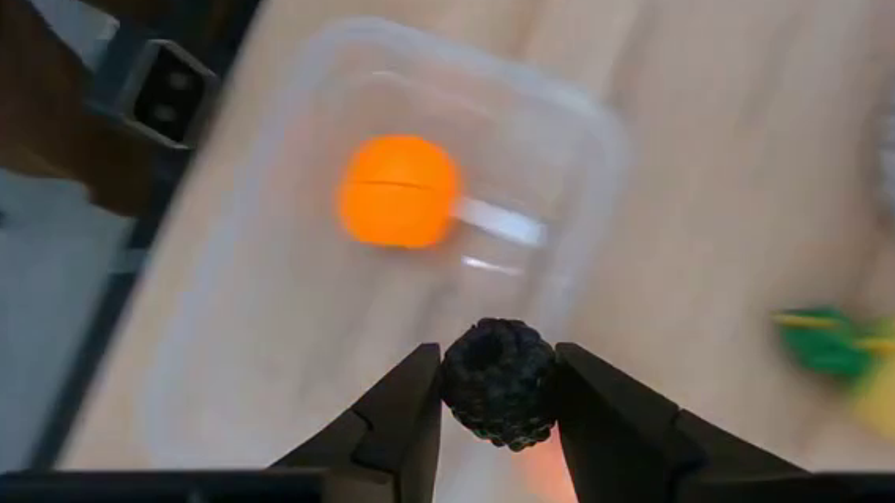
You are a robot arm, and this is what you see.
Q: Do you know how wide the orange ball at <400, 191> is? No need to be exact.
A: ~50 millimeters
